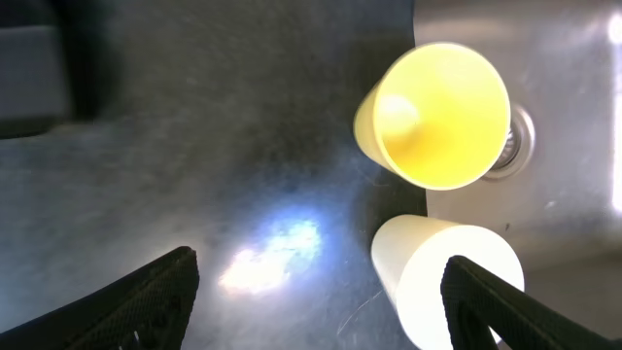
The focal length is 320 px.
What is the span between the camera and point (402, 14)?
0.792ft

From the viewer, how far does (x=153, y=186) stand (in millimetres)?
223

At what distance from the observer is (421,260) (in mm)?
169

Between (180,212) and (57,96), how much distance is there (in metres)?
0.112

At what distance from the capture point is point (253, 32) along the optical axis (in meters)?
0.226

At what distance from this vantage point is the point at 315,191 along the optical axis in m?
0.240

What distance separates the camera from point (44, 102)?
0.209 meters

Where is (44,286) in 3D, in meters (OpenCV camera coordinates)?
(-0.182, 0.077, 0.218)

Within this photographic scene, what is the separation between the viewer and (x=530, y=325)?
5.9 cm

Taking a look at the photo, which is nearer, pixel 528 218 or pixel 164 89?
pixel 164 89

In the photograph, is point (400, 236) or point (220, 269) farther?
point (220, 269)

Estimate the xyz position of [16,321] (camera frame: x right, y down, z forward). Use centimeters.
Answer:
(-20.1, 10.1, 21.8)

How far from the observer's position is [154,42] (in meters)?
0.216

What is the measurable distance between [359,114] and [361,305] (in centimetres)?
14.9

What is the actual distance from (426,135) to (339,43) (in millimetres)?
94

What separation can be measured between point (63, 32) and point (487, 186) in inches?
18.71

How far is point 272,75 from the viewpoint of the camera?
0.231 meters

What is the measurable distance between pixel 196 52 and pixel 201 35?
1.2cm

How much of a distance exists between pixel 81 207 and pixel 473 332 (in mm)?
242

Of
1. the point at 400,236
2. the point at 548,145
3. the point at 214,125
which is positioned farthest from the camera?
the point at 548,145

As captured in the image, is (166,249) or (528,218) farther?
(528,218)

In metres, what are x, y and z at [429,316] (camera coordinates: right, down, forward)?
(0.066, 0.074, 0.165)

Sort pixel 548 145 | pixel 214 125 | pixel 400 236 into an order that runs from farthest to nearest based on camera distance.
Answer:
pixel 548 145
pixel 214 125
pixel 400 236
